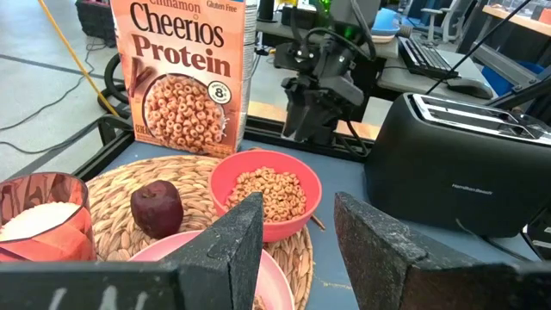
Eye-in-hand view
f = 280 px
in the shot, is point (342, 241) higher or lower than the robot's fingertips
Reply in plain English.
Point (342, 241) is lower in the shot.
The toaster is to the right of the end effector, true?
Yes.
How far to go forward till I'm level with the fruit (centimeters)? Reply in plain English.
For the fingertips to be even with the fruit, the arm must advance 19.1 cm.
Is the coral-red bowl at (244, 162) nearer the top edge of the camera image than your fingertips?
Yes.
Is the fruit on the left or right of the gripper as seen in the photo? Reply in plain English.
The lateral correction needed for the fruit is to the left.
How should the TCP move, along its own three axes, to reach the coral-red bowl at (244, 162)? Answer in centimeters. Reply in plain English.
The hand-frame displacement from the fingertips to the coral-red bowl at (244, 162) is 6.2 cm left, 9.6 cm down and 29.9 cm forward.
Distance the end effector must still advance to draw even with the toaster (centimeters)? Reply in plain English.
Counting only the direction the gripper points, the toaster is ahead of the jaw tips by 25.6 cm.
